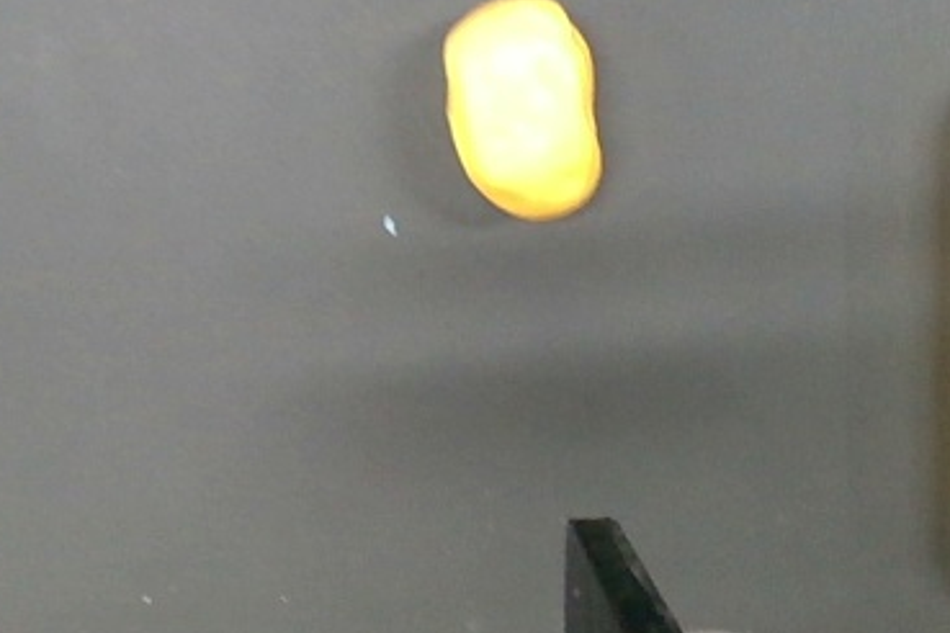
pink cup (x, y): No pink cup in this image
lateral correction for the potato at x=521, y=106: Right
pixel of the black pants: No black pants in this image
